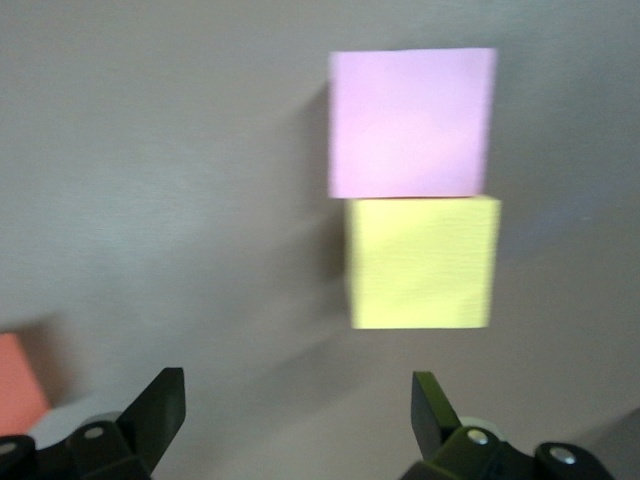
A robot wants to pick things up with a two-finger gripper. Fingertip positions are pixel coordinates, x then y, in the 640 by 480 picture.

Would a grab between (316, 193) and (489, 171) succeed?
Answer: Yes

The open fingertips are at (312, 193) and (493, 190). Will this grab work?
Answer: Yes

